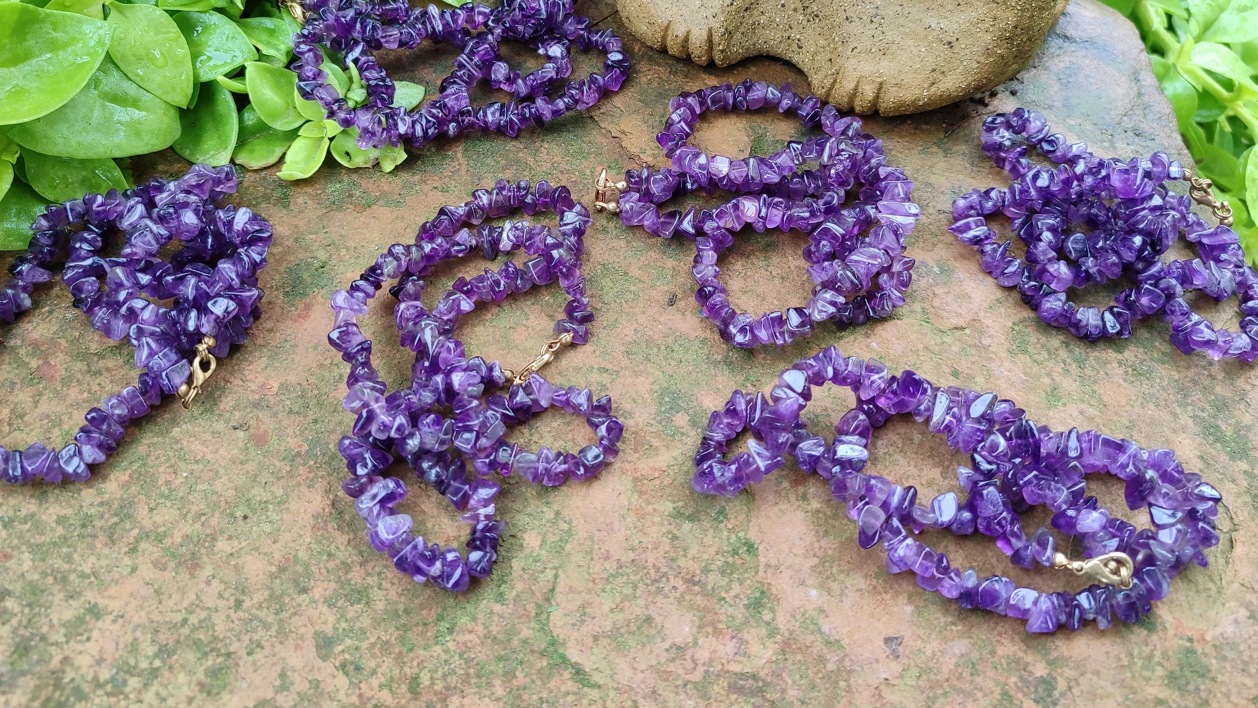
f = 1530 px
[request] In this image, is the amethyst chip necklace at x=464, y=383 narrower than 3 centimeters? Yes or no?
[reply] no
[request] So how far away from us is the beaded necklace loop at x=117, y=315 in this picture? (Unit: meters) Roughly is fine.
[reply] The camera is 0.39 meters from the beaded necklace loop at x=117, y=315.
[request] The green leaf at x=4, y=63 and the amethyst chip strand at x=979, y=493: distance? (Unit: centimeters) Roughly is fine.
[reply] Looks like 26 centimeters.
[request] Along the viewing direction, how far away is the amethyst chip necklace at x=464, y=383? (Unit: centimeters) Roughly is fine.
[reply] Estimated at 38 centimeters.
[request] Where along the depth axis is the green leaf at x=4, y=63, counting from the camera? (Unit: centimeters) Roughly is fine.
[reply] It's 39 centimeters away.
